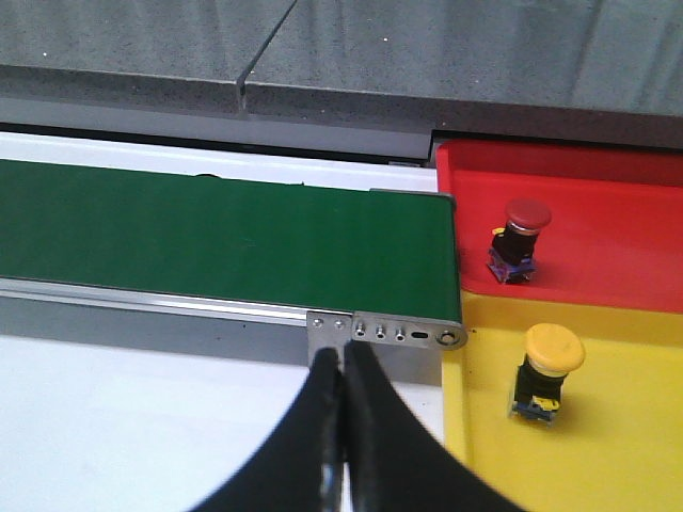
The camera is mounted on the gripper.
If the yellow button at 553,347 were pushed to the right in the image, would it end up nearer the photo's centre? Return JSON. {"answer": "no"}
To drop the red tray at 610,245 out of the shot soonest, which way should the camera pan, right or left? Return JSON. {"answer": "left"}
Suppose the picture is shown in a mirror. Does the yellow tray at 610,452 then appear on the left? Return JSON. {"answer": "yes"}
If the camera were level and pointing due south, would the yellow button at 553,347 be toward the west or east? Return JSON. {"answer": "west"}
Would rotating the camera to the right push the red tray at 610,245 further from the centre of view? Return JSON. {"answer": "no"}
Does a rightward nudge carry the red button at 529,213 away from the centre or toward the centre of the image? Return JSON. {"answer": "away from the centre"}
